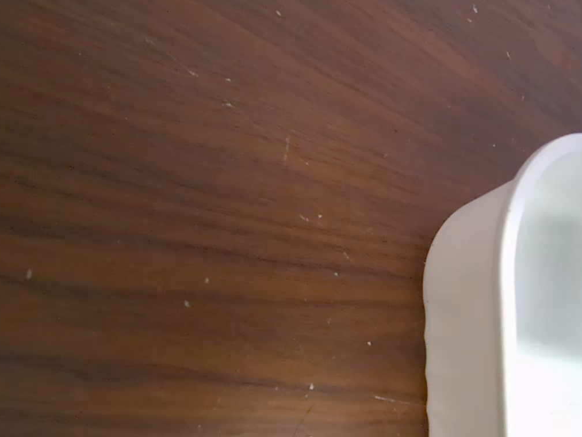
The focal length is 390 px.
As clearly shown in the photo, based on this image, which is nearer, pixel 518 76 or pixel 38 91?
pixel 38 91

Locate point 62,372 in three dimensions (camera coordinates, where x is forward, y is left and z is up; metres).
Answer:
(0.133, 0.067, -0.045)

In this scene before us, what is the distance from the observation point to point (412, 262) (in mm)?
171

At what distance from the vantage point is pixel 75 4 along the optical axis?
6.01 inches

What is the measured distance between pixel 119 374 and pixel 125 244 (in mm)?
39

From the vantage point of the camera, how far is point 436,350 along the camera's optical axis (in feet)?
0.496

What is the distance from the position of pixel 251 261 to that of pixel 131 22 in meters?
0.083

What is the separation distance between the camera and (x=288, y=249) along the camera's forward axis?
157 millimetres

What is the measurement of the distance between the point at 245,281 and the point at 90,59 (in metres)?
0.081

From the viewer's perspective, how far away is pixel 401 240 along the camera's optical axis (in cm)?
17.1

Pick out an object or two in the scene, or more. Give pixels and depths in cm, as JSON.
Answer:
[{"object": "box wall", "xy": [468, 391], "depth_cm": 12.3}]

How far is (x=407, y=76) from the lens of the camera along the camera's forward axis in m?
0.186

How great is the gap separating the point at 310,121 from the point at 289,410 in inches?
4.27

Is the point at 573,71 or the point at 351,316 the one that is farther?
the point at 573,71

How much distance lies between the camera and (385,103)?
18.0 cm

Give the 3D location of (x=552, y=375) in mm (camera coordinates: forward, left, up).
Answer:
(177, -142, -79)

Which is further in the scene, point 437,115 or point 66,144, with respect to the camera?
point 437,115

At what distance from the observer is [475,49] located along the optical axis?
0.201 metres
